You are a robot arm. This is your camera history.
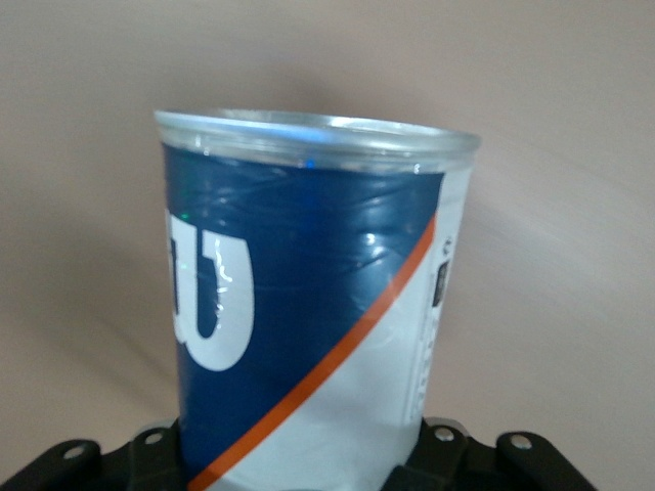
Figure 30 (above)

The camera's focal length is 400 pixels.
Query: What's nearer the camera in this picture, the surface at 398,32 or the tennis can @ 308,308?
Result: the tennis can @ 308,308
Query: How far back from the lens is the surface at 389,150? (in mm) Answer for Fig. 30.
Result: ~85 mm
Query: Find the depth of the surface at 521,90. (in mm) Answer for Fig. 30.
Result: ~181 mm
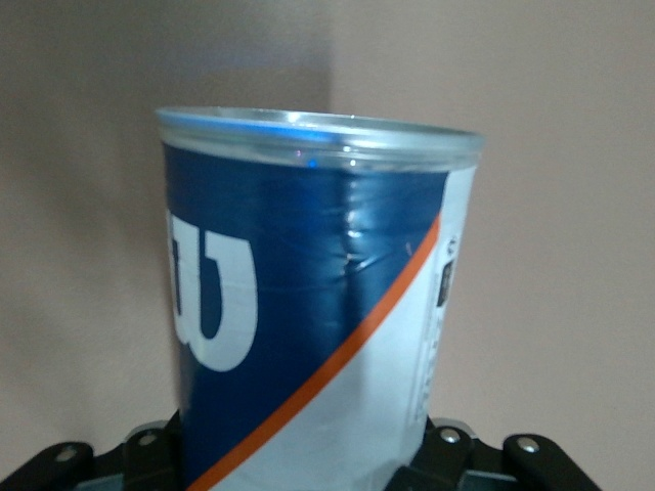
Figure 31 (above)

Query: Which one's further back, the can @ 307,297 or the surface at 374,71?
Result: the surface at 374,71
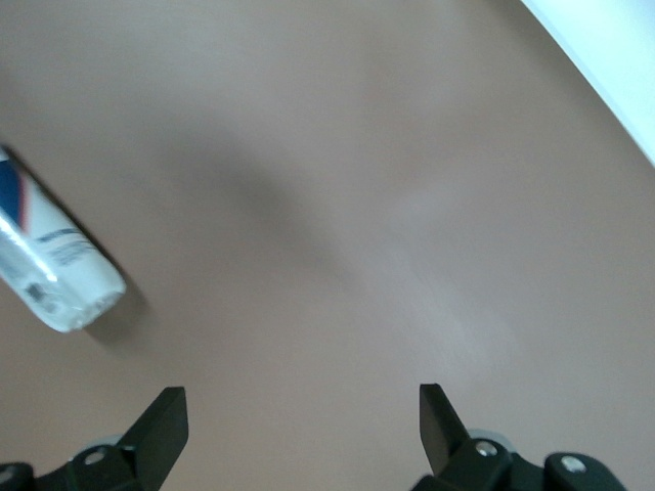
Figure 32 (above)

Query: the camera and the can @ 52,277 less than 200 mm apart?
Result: no
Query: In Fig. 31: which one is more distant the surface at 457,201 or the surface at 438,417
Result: the surface at 438,417
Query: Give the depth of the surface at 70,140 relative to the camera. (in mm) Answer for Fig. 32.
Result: ~411 mm
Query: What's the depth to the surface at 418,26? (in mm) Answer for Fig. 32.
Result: ~399 mm
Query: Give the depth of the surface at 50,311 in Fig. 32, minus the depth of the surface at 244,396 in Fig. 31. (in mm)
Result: 252 mm
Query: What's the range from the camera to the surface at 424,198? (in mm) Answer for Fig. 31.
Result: ~90 mm
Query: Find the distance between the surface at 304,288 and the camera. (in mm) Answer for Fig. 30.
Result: ~87 mm
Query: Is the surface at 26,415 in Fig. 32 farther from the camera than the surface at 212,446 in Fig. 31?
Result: yes
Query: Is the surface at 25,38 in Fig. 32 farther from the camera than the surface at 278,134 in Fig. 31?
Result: yes
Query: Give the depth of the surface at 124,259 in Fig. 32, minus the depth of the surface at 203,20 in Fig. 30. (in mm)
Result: 218 mm
